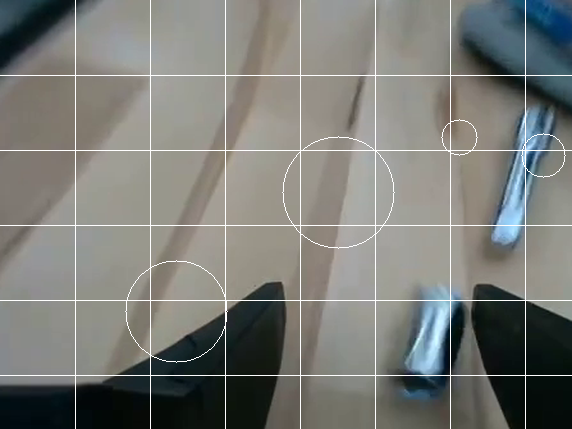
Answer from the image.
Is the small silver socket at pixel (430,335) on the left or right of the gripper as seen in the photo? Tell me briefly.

Right, as far as I can tell.

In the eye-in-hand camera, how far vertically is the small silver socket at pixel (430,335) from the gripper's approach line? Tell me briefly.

0.8 centimeters down in the tool frame.

